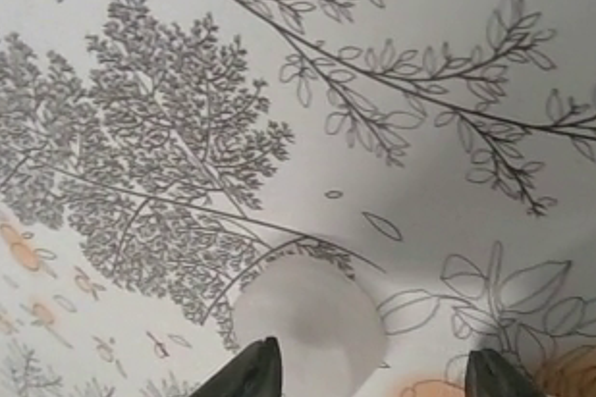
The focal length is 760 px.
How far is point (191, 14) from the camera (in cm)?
13.8
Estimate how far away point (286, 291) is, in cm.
16.6
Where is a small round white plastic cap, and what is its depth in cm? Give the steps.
Location: (303, 303)
Edge pixels: (257, 276), (363, 382)
Size in the image = √((363 - 257)² + (382 - 276)²) = 150 px
Physical size ≈ 3.4 cm
Depth = focal length × physical size / size in the image = 760 × 3.4 / 150 = 17.2 cm
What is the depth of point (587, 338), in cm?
13.3
